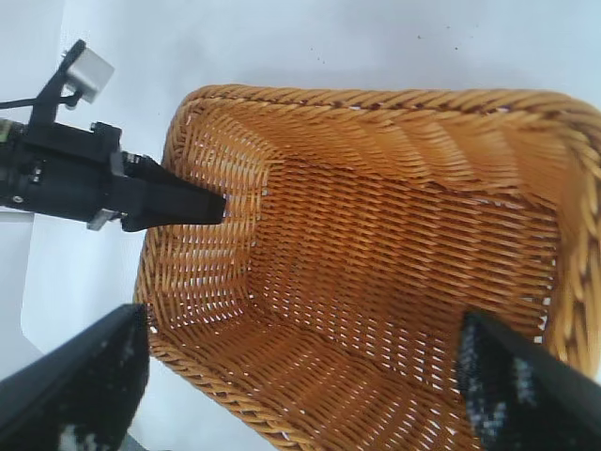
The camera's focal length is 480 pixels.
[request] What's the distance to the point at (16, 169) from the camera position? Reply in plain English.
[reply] 11.2 inches, roughly.
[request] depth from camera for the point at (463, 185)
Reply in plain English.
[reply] Looks like 10.8 inches.
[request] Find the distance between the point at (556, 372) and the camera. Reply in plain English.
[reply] I'd say 3.6 inches.
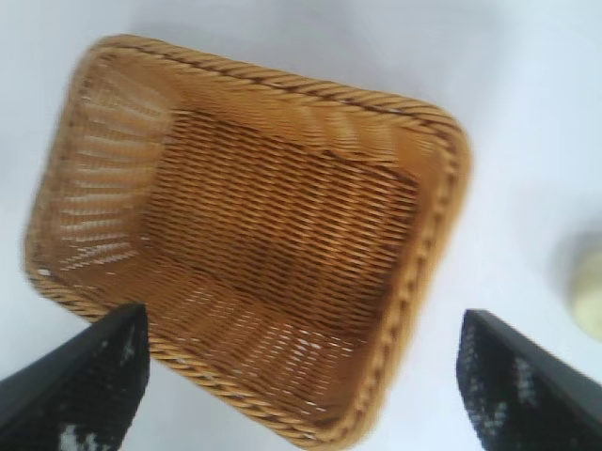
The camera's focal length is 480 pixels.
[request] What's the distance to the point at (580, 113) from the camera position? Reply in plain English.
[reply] 11.5 inches, roughly.
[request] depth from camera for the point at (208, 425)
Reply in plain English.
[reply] Looks like 15.7 inches.
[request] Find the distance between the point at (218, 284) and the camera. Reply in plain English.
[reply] I'd say 14.8 inches.
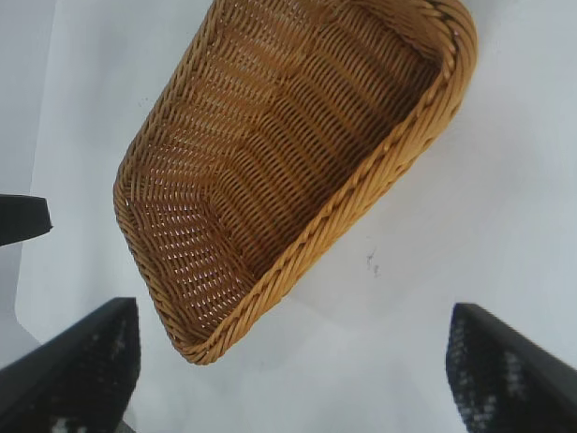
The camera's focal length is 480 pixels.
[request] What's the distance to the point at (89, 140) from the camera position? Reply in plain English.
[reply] 23.1 inches, roughly.
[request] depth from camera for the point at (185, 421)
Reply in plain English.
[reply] Looks like 18.9 inches.
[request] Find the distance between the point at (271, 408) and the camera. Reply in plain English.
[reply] I'd say 16.1 inches.
